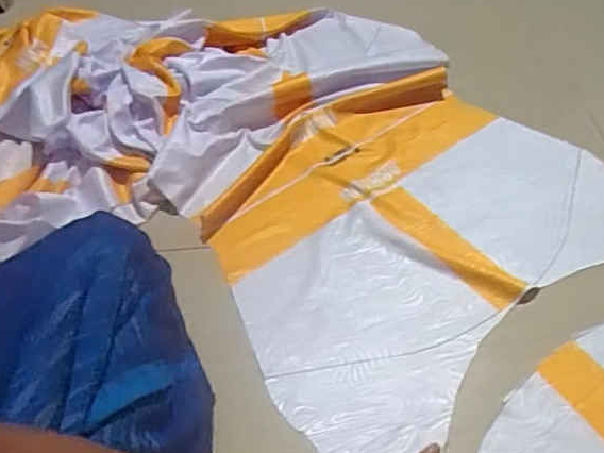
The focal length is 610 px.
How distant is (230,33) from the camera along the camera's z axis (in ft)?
2.987

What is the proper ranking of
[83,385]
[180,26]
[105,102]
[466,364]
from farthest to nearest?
1. [180,26]
2. [105,102]
3. [466,364]
4. [83,385]

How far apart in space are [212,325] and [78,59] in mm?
429

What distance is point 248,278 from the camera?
0.653m

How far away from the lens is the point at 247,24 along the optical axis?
3.082 ft

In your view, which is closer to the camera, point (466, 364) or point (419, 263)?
point (466, 364)

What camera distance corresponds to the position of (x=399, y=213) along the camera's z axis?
0.693 metres

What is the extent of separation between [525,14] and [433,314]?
810 millimetres

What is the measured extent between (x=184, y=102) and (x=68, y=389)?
430mm

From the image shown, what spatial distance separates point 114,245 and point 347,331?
234 millimetres

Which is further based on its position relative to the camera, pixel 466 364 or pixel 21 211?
pixel 21 211

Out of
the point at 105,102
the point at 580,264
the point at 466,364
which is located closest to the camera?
the point at 466,364

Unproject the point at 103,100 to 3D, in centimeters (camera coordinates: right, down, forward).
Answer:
(-25.5, -16.4, 80.1)

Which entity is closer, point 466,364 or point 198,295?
point 466,364

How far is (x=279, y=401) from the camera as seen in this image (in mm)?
569

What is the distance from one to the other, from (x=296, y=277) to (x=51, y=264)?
0.240 metres

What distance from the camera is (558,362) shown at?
1.844ft

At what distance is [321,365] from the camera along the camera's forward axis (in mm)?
585

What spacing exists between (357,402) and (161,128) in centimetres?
41.2

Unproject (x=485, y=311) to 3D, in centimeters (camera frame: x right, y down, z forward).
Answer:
(18.2, 8.3, 60.5)

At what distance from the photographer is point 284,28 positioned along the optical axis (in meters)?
0.940

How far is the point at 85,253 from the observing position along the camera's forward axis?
0.500 m

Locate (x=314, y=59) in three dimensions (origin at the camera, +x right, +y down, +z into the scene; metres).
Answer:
(0.019, -0.257, 0.918)
